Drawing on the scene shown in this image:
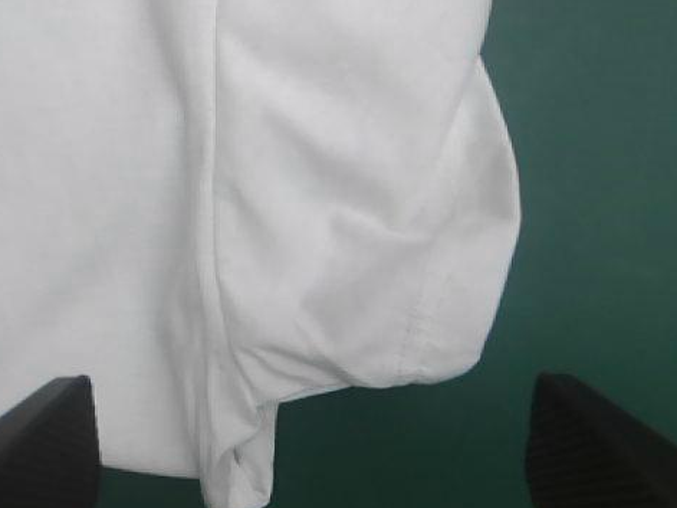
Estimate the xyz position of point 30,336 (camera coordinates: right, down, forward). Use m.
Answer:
(-0.102, 0.027, 0.233)

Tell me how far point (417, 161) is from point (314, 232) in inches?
1.56

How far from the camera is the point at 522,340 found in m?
0.239

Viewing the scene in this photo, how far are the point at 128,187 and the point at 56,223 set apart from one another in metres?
0.027

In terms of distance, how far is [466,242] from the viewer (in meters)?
0.231

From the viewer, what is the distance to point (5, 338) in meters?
0.232

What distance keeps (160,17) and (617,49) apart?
0.457 feet

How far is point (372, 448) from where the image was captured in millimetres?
245

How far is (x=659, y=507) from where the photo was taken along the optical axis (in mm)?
85

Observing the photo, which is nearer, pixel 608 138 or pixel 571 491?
pixel 571 491

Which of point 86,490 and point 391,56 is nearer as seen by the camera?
point 86,490

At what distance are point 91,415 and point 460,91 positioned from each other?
0.498 ft

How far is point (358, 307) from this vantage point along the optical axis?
0.743 ft

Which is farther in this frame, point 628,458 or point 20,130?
point 20,130

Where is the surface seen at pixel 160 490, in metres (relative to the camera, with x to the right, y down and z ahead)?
(-0.062, 0.082, 0.247)

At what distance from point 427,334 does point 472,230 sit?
0.036 metres

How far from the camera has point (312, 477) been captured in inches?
9.72

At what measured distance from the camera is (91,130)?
221mm

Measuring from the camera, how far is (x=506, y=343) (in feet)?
0.784

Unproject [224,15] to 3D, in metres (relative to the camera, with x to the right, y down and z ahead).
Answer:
(-0.034, -0.071, 0.210)

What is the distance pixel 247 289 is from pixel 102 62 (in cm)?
8.4
